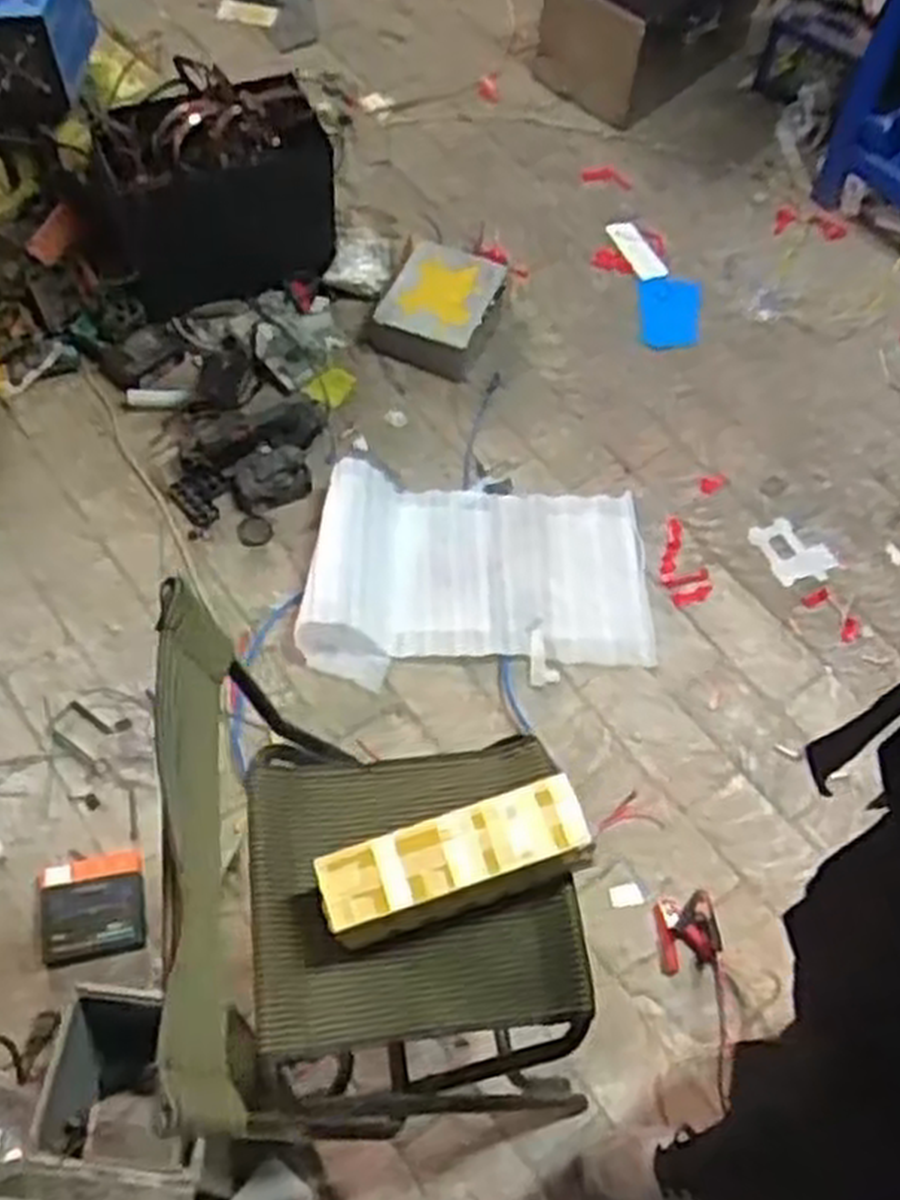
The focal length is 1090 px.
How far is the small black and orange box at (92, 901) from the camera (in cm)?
138.8
